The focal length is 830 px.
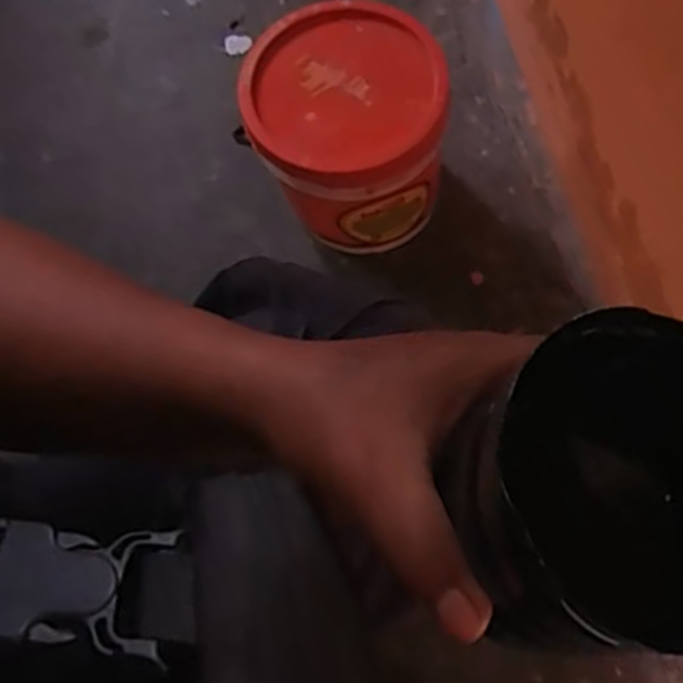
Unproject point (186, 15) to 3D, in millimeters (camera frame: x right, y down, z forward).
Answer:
(-199, -430, 1095)

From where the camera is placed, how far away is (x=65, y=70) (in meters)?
1.08

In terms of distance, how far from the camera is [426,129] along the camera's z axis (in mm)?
726

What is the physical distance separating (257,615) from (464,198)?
753mm

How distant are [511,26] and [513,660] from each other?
2.232 feet

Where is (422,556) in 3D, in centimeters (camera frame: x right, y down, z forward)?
(2.6, 6.6, 26.0)

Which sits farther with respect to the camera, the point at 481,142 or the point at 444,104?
the point at 481,142

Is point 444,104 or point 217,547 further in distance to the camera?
point 444,104

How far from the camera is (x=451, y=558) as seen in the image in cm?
25.7

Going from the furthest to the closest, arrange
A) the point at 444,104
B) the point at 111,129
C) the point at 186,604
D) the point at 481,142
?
the point at 111,129 → the point at 481,142 → the point at 444,104 → the point at 186,604

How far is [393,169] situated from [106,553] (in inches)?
22.10

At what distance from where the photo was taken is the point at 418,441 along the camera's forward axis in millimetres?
280

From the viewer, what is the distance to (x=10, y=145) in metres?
1.07

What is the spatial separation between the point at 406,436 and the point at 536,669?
585mm

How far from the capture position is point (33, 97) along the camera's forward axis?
1.09 meters

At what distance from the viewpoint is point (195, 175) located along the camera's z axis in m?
0.97

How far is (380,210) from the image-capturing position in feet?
2.69

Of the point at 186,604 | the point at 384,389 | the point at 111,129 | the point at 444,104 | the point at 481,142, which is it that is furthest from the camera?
the point at 111,129

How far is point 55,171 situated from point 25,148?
56 millimetres

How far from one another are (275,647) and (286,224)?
750mm

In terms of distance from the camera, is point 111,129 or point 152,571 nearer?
point 152,571

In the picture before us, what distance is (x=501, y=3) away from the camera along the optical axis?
94.9 centimetres

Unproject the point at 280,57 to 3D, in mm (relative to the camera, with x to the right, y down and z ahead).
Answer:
(-56, -275, 794)
